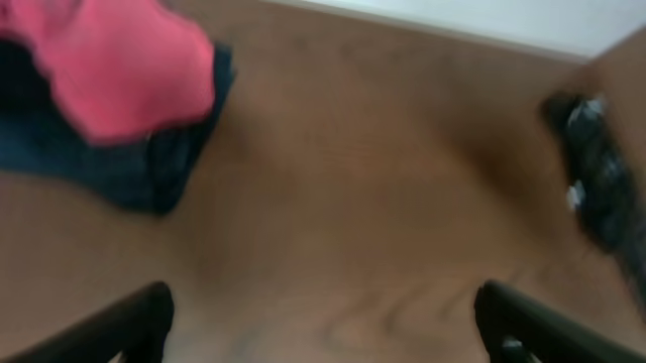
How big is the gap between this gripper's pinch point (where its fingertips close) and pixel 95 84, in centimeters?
33.9

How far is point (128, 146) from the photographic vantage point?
13.27 inches

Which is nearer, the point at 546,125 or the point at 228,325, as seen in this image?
the point at 228,325

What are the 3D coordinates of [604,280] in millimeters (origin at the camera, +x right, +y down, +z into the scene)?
(540, 192, 629)

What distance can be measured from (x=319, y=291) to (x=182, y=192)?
0.726 ft

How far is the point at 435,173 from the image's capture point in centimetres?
57.8

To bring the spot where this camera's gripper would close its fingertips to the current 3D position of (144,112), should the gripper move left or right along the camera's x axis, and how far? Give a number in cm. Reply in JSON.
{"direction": "left", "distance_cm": 19.0}

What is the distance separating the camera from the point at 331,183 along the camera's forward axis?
1.649ft

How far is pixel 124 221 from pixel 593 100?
102.4cm

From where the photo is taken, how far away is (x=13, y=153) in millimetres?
319

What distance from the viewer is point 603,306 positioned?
60.5 centimetres

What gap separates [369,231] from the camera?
49.5cm

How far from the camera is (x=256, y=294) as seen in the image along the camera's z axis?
0.413 m

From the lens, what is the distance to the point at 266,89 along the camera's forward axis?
521 millimetres

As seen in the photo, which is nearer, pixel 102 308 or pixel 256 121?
pixel 102 308

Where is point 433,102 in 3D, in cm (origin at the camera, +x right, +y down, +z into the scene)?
(21.0, -15.5, 63.7)

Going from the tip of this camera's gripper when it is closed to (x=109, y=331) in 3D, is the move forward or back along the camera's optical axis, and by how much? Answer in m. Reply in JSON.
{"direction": "back", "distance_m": 0.028}

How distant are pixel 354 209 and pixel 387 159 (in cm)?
11.2

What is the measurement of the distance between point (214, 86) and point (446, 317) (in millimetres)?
474

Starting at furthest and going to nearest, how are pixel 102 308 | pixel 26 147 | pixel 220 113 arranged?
pixel 220 113 → pixel 102 308 → pixel 26 147

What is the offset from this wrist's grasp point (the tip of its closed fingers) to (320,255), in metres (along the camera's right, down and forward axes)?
(-0.006, 0.069, 0.362)

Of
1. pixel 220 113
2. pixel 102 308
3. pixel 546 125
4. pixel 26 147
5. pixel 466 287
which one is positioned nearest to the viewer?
pixel 26 147

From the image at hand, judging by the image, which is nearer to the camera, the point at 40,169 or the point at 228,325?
the point at 40,169

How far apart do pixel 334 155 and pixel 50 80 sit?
1.163ft

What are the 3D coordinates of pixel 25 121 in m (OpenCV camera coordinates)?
(-0.301, -0.061, 0.326)

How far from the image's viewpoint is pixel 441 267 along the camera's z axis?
51.7cm

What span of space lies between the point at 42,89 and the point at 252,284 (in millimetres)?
307
